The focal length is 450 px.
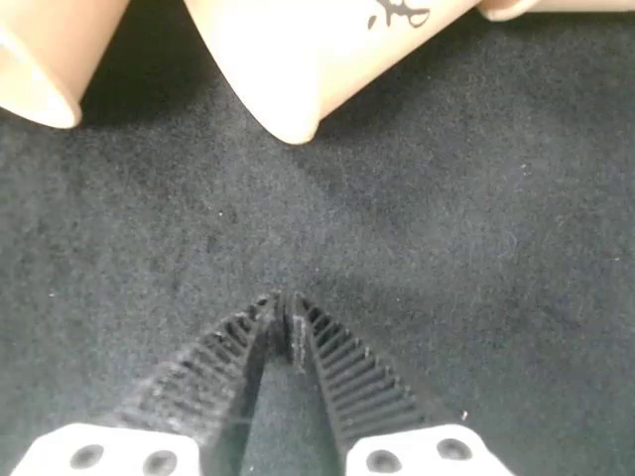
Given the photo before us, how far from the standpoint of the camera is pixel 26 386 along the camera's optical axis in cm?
15.1

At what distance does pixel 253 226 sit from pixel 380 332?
0.190ft

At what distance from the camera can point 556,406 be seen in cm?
15.7

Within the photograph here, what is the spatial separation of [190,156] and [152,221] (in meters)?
0.03

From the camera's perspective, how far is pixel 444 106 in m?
0.17

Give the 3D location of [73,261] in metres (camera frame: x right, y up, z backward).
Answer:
(-0.081, -0.010, -0.155)

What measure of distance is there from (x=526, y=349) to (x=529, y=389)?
0.044 ft

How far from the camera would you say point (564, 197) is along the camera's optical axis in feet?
0.54

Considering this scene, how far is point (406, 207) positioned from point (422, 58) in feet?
0.19

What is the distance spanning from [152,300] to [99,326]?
0.75 inches

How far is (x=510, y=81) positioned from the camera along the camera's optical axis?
0.17 meters

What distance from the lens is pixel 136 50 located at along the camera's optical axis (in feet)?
0.54

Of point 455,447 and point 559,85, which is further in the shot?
point 559,85

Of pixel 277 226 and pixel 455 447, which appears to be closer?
pixel 455 447

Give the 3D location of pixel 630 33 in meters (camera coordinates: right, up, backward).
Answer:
(0.123, 0.077, -0.173)

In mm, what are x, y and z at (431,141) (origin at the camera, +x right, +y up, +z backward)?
(44, 33, -165)

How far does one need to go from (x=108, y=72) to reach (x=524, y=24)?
0.15 metres

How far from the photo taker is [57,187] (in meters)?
0.16

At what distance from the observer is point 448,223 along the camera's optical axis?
6.38 inches

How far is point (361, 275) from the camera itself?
159 millimetres
